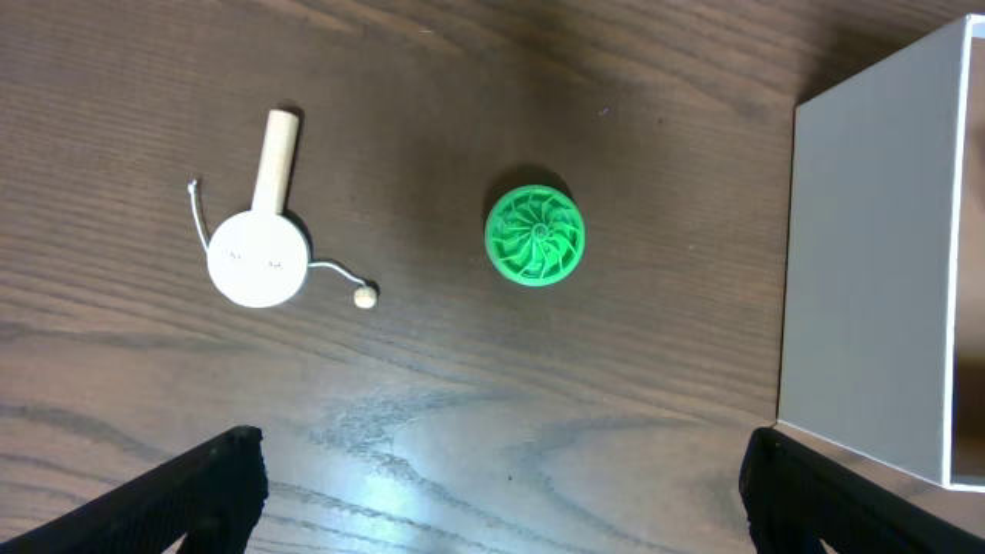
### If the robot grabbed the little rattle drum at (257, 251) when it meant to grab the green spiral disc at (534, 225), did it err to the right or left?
Left.

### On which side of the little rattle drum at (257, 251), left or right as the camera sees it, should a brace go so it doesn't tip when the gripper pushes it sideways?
Left.

